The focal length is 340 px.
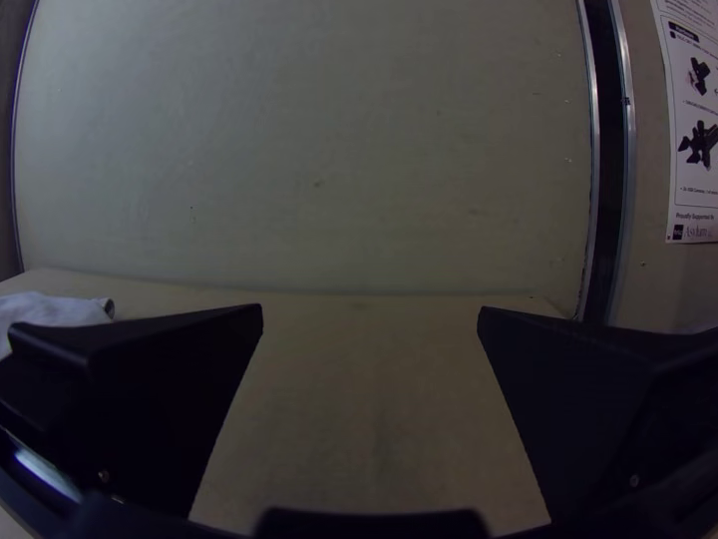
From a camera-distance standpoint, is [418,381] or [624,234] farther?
[624,234]

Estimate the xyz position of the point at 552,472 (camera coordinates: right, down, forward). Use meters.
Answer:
(0.046, 0.052, 0.063)

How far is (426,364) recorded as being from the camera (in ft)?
1.198

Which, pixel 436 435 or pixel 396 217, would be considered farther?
pixel 396 217

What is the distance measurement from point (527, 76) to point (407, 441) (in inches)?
22.18

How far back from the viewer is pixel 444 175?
0.525 meters

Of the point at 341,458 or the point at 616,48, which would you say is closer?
the point at 341,458

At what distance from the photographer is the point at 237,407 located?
0.947ft

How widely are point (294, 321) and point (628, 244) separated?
24.30 inches

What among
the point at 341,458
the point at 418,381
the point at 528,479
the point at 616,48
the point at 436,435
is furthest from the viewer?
the point at 616,48

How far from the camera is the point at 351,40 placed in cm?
47.4

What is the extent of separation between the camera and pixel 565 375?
0.206 ft

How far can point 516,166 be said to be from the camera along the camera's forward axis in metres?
0.509

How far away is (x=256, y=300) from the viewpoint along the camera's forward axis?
544 mm

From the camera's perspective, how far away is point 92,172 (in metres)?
0.578

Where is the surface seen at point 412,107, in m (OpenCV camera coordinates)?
(0.085, -0.257, 0.498)

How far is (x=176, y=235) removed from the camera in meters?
0.598

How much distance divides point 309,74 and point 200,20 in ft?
0.889

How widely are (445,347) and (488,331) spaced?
313 millimetres

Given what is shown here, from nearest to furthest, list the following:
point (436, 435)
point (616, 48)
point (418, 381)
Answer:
point (436, 435) → point (418, 381) → point (616, 48)

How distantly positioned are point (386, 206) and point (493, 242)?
191mm

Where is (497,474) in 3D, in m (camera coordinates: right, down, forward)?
(0.098, 0.156, 0.206)

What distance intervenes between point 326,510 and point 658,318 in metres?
0.786
